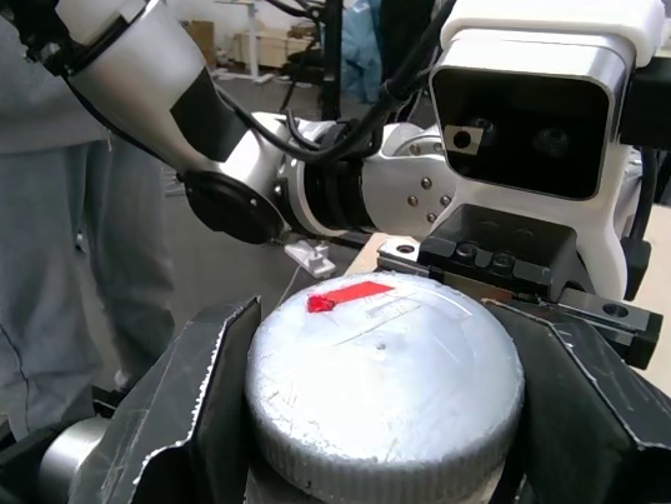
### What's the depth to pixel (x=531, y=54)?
Pixel (x=531, y=54) sits about 109 mm away.

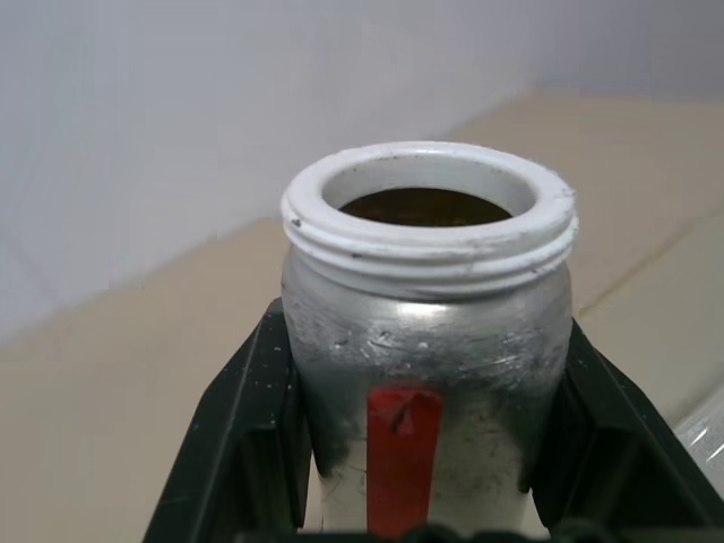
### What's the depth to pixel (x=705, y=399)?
Pixel (x=705, y=399) sits about 217 mm away.

